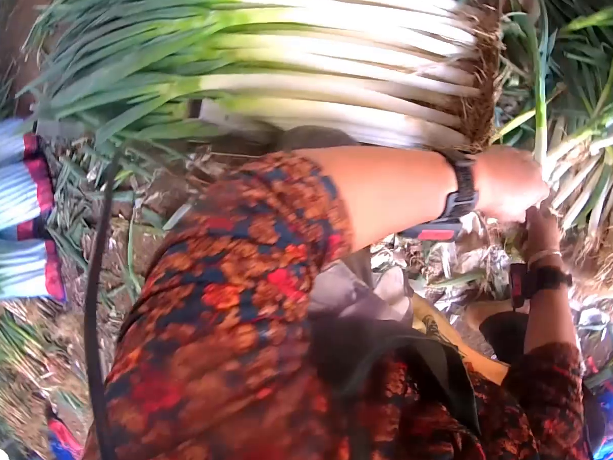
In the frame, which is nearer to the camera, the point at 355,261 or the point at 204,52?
the point at 355,261

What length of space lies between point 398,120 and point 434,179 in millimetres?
179

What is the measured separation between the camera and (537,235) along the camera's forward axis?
0.40 meters

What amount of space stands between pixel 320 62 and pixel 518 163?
0.927ft

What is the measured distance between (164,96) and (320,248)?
0.35 m

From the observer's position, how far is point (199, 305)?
143 millimetres

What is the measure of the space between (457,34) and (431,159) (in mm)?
242

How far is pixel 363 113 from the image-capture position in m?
0.40

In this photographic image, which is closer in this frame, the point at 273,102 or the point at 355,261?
the point at 355,261

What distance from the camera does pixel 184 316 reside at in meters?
0.14

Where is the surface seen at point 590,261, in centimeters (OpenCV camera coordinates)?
(66.8, 7.3, 51.3)

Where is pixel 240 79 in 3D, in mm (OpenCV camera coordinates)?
(-98, -206, 394)

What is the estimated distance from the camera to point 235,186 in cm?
20.5

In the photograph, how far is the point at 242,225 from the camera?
186 millimetres

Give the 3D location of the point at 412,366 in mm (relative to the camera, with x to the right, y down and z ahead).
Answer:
(92, 123, 250)

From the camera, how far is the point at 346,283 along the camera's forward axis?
0.33 m

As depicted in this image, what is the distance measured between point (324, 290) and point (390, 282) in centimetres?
12.1

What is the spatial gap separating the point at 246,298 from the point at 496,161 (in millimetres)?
264

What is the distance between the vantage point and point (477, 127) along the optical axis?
35.2cm

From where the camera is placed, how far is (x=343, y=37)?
36.7cm
